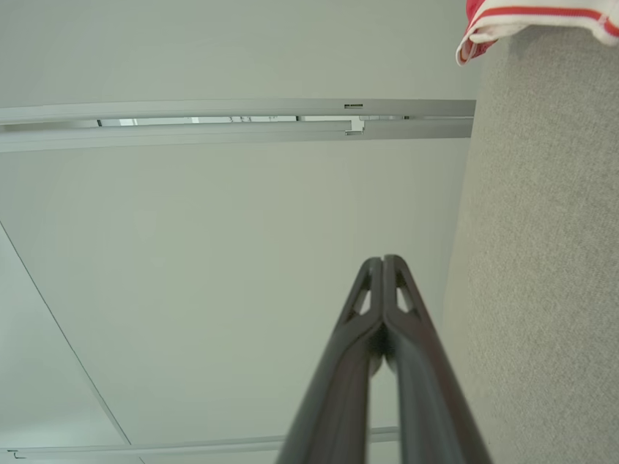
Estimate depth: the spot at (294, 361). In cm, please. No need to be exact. 94 centimeters.
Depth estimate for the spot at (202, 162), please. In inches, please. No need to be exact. 29 inches.
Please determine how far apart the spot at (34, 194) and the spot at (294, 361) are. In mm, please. 670 millimeters.
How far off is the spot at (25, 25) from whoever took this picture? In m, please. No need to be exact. 0.65 meters.
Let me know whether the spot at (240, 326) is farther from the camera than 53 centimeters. Yep.
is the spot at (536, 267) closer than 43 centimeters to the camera Yep.
